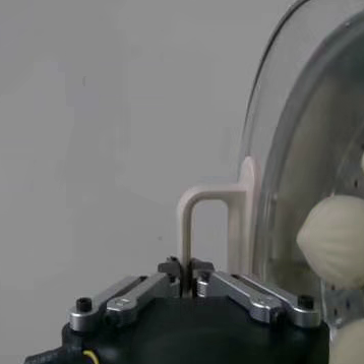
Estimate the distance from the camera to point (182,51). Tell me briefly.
0.505 m.

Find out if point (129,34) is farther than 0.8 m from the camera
no

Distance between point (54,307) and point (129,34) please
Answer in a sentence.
The distance is about 0.444 m.

